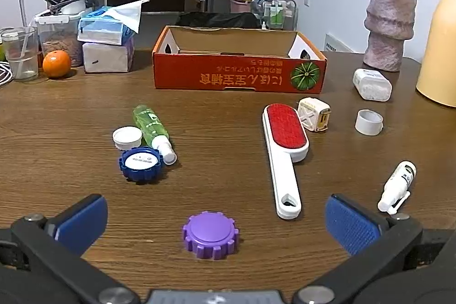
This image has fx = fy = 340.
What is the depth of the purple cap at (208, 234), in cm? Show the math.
True size ≈ 5.2 cm
Endpoints: (183, 233), (238, 237)
Apparent size = √((238 − 183)² + (237 − 233)²) = 55 px
Depth = focal length × true size ÷ apparent size = 340 × 5.2 ÷ 55 = 32.1 cm
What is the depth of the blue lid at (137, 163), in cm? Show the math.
True size ≈ 5.2 cm
Endpoints: (119, 165), (163, 162)
Apparent size = √((163 − 119)² + (165 − 162)²) = 44 px
Depth = focal length × true size ÷ apparent size = 340 × 5.2 ÷ 44 = 40.2 cm
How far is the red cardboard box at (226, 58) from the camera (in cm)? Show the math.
True size ≈ 32.0 cm
Endpoints: (152, 56), (326, 63)
Apparent size = √((326 − 152)² + (63 − 56)²) = 174 px
Depth = focal length × true size ÷ apparent size = 340 × 32.0 ÷ 174 = 62.5 cm
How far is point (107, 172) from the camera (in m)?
0.41
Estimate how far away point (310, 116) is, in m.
0.51
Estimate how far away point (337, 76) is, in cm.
73.6
